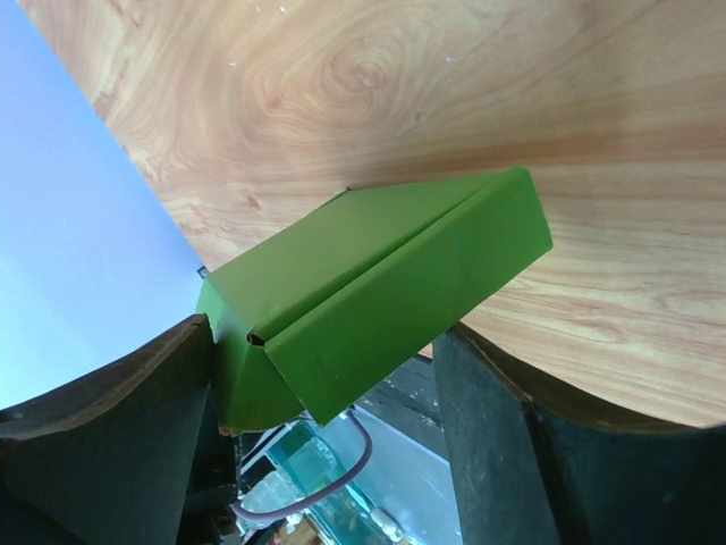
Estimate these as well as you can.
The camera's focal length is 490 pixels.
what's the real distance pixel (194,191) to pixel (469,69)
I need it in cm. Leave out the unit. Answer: 37.7
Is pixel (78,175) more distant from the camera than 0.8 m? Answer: no
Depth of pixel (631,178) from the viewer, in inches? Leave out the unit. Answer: 5.1
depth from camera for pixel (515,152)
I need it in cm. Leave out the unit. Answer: 15.2
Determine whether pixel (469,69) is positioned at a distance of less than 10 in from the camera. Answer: yes
